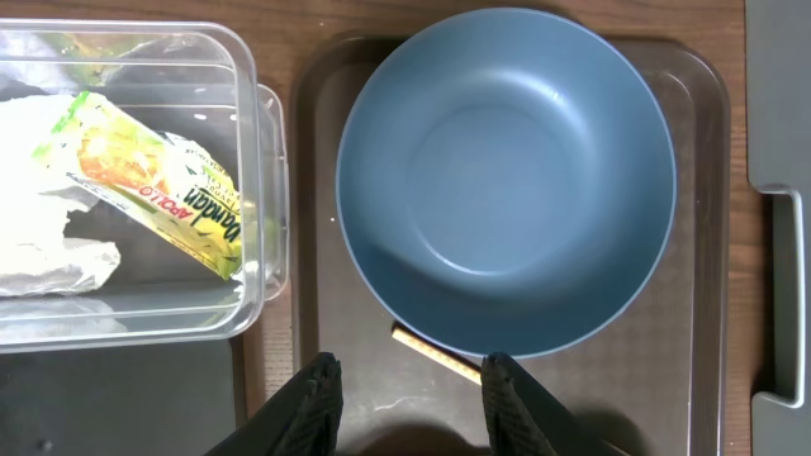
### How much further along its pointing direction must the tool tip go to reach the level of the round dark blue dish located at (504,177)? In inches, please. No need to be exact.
about 8 in

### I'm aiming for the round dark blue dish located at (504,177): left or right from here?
right

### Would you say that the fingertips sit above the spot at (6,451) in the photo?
yes

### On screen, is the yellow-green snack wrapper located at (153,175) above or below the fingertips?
above

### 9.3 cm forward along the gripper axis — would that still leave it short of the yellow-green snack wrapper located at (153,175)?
yes

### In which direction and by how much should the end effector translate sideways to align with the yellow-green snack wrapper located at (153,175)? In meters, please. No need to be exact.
left: 0.15 m

